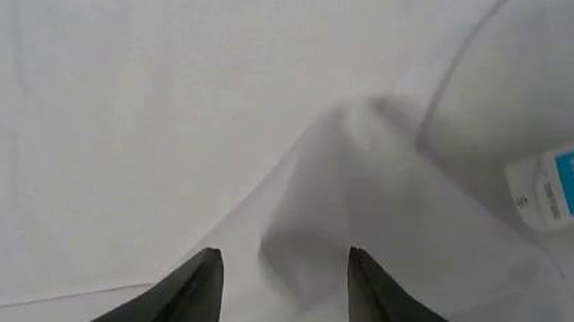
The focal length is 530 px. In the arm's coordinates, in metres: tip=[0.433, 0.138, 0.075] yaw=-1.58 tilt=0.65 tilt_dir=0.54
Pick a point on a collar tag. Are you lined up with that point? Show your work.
Collar tag: at (562, 186)
Where the gripper would land if lowered straight down: (347, 197)
Gap right in the image ≈ 0.074 m
Gap up in the image ≈ 0.014 m
Image right, in the arm's axes = (cos(yaw), sin(yaw)) = (cos(-1.58), sin(-1.58)) = (-0.009, -1.000)
Image up, in the arm's axes = (-sin(yaw), cos(yaw)) = (1.000, -0.009)
Move = gap right * image right + gap up * image up = 0.074 * (-0.009, -1.000) + 0.014 * (1.000, -0.009) = (0.013, -0.074) m
Target = tip + move = (0.433, 0.138) + (0.013, -0.074) = (0.446, 0.064) m
Length of the move = sqrt(0.013^2 + (-0.074)^2) = 0.075 m
Lined up (within 0.02 m)? 0.075 >= 0.02, so no
